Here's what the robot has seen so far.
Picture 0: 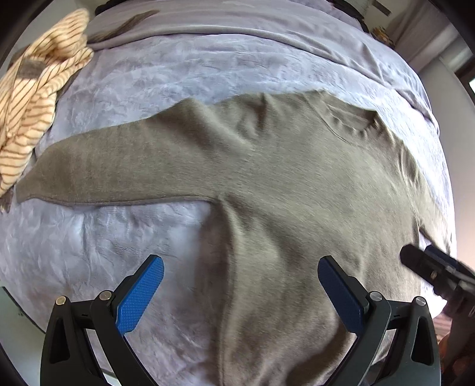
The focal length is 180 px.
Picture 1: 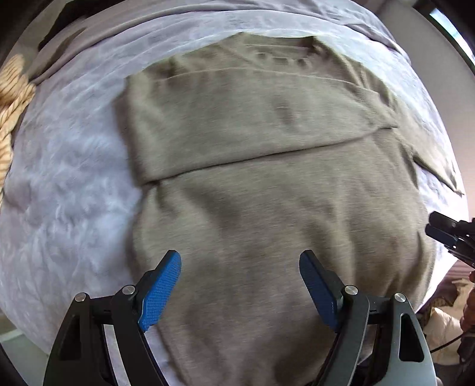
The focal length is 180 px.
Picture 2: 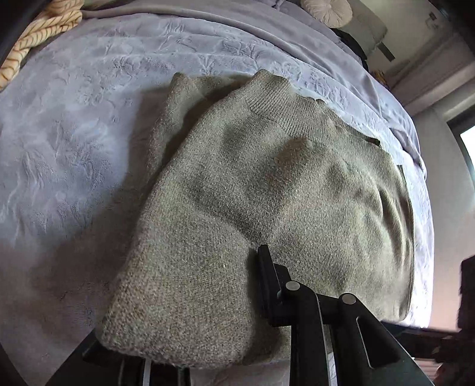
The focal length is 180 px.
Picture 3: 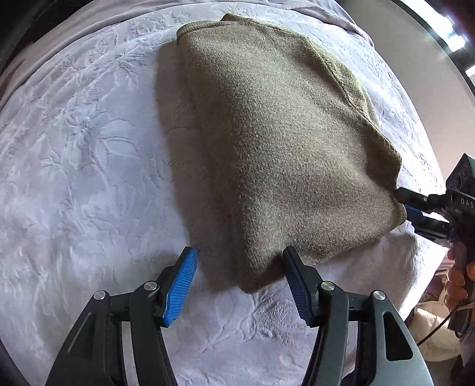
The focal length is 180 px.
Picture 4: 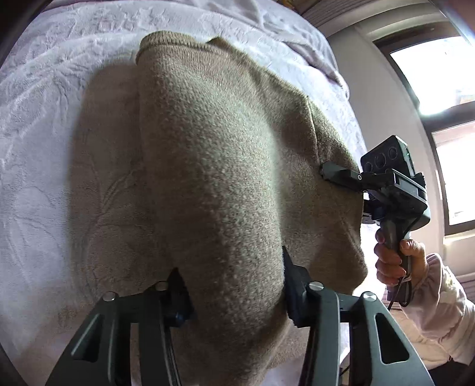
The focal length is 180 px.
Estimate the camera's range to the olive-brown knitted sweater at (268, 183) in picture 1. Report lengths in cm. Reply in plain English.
Somewhere near 17.6 centimetres.
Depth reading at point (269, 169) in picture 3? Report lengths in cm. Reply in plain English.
Depth: 12.4 centimetres.
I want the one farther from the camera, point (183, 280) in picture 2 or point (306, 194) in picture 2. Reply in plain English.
Probably point (306, 194) in picture 2.
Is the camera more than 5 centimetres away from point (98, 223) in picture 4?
Yes.
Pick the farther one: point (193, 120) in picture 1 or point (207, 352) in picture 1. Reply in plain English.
I'd go with point (193, 120) in picture 1.
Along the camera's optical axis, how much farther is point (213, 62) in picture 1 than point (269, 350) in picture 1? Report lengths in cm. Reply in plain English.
By about 7.7 centimetres.
